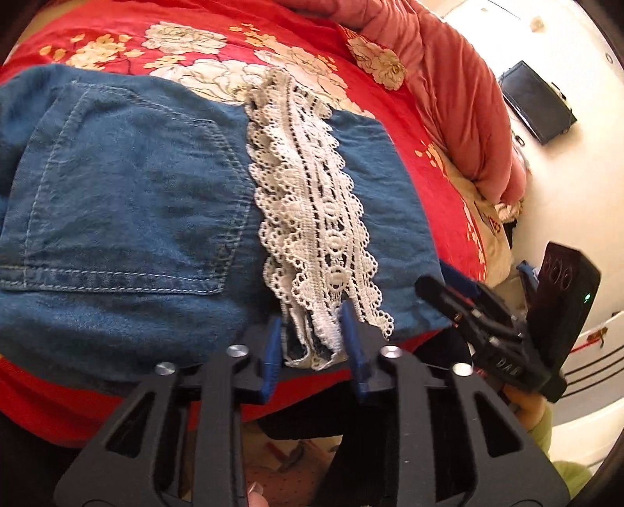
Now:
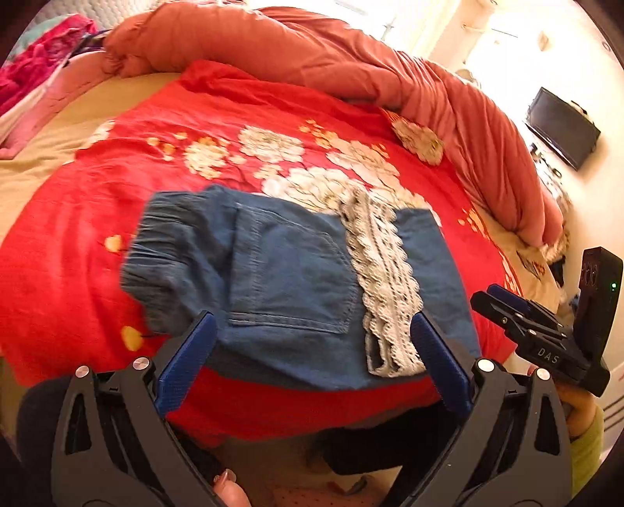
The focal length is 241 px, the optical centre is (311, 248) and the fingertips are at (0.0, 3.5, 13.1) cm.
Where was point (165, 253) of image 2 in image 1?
out of view
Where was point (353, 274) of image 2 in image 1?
[246, 185]
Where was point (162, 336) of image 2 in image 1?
out of view
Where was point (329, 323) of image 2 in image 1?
[185, 276]
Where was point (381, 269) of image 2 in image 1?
[298, 174]
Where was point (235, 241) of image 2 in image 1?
[32, 133]
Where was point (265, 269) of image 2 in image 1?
[65, 174]
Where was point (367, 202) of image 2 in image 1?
[289, 86]
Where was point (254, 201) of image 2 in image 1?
[110, 80]
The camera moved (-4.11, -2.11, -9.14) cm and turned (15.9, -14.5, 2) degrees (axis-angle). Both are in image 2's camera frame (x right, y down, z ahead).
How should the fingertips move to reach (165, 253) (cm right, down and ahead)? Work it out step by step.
Match in image 1: out of view, so can't triangulate
Depth by eye ≈ 12.6 cm
Right of the camera ≈ -8.8 cm
Down from the camera ≈ 0.3 cm
Offset = (right, down, depth) - fingertips = (-8.8, 0.3, 12.6) - (0.0, 3.5, 13.1) = (-8.8, -3.2, -0.5) cm
If I closed now, would that point be between the fingertips? no
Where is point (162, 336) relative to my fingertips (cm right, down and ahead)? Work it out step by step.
Match in image 1: out of view, so can't triangulate
Depth by eye ≈ 13.2 cm
Right of the camera ≈ -10.0 cm
Down from the camera ≈ 5.9 cm
Offset = (right, down, depth) - fingertips = (-10.0, 5.9, 13.2) - (0.0, 3.5, 13.1) = (-10.0, 2.4, 0.1) cm
If I closed now, would that point be between the fingertips? no
